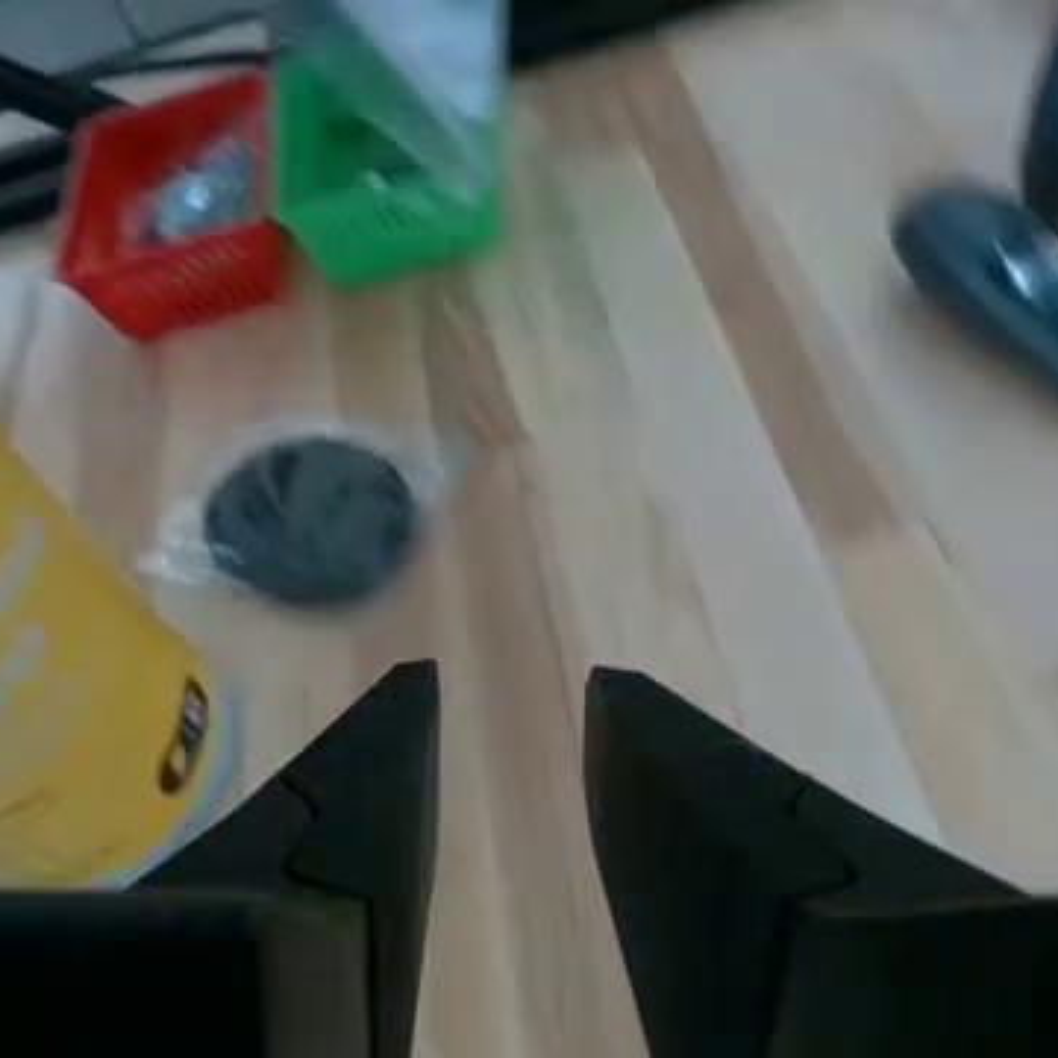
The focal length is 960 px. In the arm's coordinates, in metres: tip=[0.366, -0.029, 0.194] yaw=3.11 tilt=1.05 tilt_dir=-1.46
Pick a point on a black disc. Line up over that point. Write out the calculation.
Black disc: pixel (312, 515)
Going straight down, the gripper lands at: (638, 1048)
Offset right in the image: about -0.108 m
Offset up in the image: about 0.205 m
Image right, in the arm's axes = (cos(yaw), sin(yaw)) = (cos(3.11), sin(3.11)) = (-1.000, 0.032)
Image up, in the arm's axes = (-sin(yaw), cos(yaw)) = (-0.032, -1.000)
Move = offset right * image right + offset up * image up = -0.108 * (-1.000, 0.032) + 0.205 * (-0.032, -1.000) = (0.101, -0.208) m
Target = tip + move = (0.366, -0.029) + (0.101, -0.208) = (0.467, -0.237) m
Distance to move = sqrt(0.101^2 + (-0.208)^2) = 0.231 m
Already lined up (within 0.02 m)? 0.231 >= 0.02, so no
